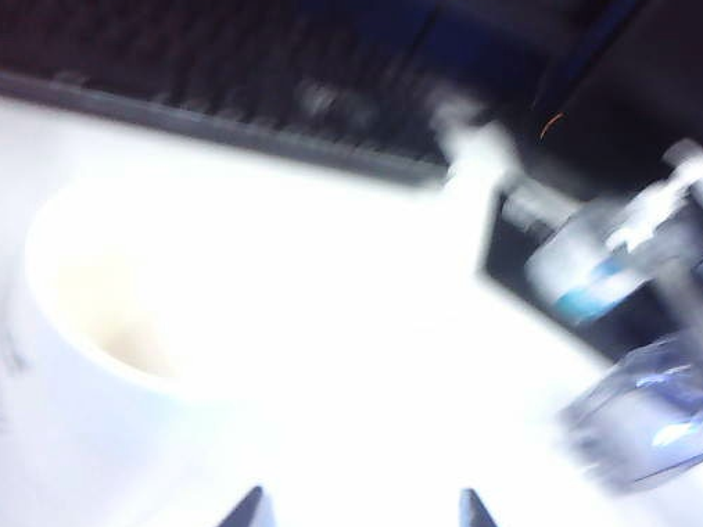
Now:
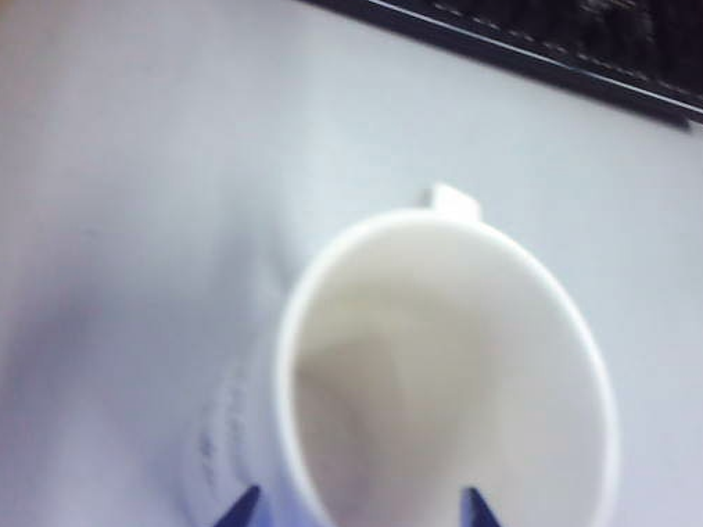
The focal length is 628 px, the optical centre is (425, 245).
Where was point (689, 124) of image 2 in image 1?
[426, 185]
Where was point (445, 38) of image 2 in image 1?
[198, 130]
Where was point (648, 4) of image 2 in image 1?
[366, 97]
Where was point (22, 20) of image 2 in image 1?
out of view
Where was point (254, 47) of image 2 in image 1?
[19, 147]
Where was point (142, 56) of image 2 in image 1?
out of view
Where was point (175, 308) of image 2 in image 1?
out of view
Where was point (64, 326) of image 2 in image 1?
out of view
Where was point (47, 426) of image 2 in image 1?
out of view
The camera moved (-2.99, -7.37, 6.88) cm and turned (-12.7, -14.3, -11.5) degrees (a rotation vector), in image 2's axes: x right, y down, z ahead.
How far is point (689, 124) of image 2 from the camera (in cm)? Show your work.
Same point in image 1: (426, 185)
Lens distortion: small
With the camera's turn undone = (426, 185) rotated by (12.7, 14.3, 11.5) degrees = (618, 53)
Parallax in x = 618 - 689 = -71 px
Pixels from centre = 618 - 425 = 193 px
Depth = (focal length * move right - pixels from centre * move ahead) / parallax = (628 * (-2.99) - 193 * 6.88) / (-71) = (-1877.72 - 1327.84) / (-71) = -3205.56 / (-71) = 45.1 cm
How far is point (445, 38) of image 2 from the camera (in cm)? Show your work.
Same point in image 1: (198, 130)
Lens distortion: small
With the camera's turn undone = (198, 130) rotated by (12.7, 14.3, 11.5) degrees = (395, -41)
Parallax in y = -41 - 38 = -79 px
Pixels from centre = -41 - 245 = -286 px
Depth = (focal length * move down - pixels from centre * move ahead) / parallax = (628 * (-7.37) - (-286) * 6.88) / (-79) = (-4628.36 - (-1967.68)) / (-79) = -2660.68 / (-79) = 33.7 cm
